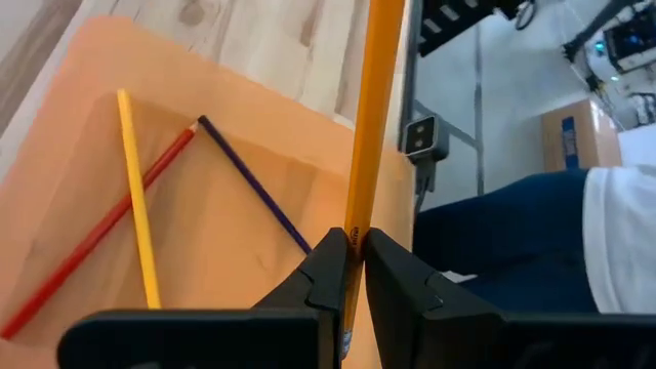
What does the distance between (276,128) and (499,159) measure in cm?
242.0

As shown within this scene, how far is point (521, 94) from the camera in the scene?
2808 millimetres

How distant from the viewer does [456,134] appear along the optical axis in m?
2.087

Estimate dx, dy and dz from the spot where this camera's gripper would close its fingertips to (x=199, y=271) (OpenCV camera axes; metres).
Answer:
(-0.103, 0.040, 0.125)

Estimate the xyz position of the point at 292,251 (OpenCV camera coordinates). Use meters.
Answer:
(-0.032, 0.054, 0.281)

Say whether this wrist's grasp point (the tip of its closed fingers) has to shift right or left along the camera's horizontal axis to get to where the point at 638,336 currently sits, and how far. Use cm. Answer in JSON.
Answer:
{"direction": "right", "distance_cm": 2.3}

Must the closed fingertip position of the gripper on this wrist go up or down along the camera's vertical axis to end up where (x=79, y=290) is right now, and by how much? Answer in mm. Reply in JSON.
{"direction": "down", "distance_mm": 41}

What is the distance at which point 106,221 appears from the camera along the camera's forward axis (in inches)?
8.16

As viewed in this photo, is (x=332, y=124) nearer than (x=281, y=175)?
Yes

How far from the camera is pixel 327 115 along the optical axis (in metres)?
0.342

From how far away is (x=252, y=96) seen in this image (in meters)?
0.230

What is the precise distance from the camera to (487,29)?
2.713m

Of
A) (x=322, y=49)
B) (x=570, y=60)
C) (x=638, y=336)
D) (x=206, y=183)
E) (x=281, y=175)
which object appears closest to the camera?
(x=638, y=336)

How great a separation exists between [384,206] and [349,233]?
21.7 centimetres

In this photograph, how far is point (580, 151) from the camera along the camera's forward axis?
98.98 inches

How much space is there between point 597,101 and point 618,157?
4.473 feet

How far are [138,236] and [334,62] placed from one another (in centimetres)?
26.3

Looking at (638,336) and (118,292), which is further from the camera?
(118,292)

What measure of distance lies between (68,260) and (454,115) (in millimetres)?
2207

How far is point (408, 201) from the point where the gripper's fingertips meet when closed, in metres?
0.186

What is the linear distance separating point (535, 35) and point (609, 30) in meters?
1.202

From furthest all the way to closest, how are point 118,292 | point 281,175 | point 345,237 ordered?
1. point 281,175
2. point 118,292
3. point 345,237

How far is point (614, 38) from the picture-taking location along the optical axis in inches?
147.11

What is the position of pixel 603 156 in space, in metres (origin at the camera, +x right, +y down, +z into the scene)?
(2.056, -0.234, 2.472)

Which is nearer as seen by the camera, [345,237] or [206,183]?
[345,237]

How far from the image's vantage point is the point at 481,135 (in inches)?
89.16

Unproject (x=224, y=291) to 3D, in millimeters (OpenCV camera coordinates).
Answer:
(-77, 76, 241)
